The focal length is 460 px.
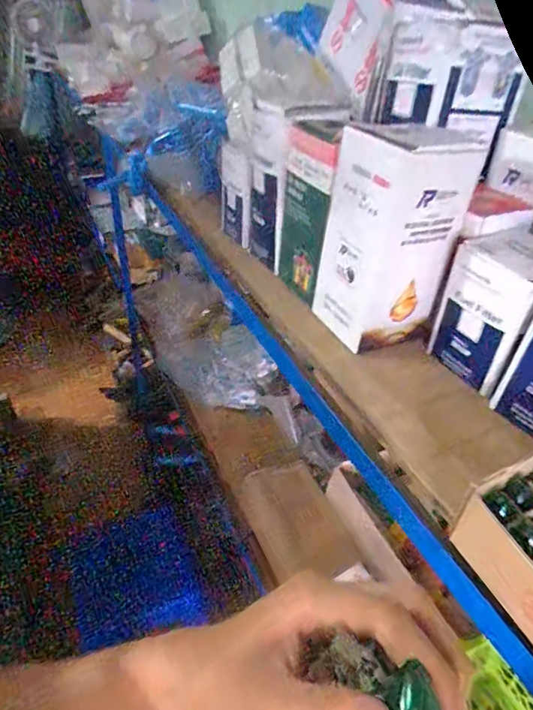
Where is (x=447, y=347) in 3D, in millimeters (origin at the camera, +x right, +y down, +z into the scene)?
(194, -8, 489)

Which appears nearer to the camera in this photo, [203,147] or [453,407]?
[453,407]

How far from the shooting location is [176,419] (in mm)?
1226

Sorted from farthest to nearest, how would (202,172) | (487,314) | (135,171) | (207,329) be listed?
(207,329), (202,172), (135,171), (487,314)

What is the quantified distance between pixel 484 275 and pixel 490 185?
15.4 cm

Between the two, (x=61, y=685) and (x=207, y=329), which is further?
(x=207, y=329)

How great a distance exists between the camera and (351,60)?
80.5 cm

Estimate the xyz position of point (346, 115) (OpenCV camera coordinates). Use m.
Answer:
(0.098, -0.294, 0.559)

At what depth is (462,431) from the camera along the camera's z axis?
43.2 centimetres

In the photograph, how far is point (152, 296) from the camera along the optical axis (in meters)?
1.435

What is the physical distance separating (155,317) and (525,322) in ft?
3.973

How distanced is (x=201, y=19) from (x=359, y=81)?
109.5cm

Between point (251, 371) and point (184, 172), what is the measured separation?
1.633ft

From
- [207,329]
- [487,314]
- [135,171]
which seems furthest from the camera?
[207,329]

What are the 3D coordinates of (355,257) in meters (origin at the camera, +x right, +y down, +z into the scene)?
(0.093, -0.102, 0.478)

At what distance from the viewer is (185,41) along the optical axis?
164.6 centimetres

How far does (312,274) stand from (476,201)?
0.204m

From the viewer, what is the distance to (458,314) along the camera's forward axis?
466 mm

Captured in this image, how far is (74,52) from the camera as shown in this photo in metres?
1.764

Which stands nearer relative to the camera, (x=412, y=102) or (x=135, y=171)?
(x=412, y=102)

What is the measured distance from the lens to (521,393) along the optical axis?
420mm

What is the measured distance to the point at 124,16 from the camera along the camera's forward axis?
203.0 cm

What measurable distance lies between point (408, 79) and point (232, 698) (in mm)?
590
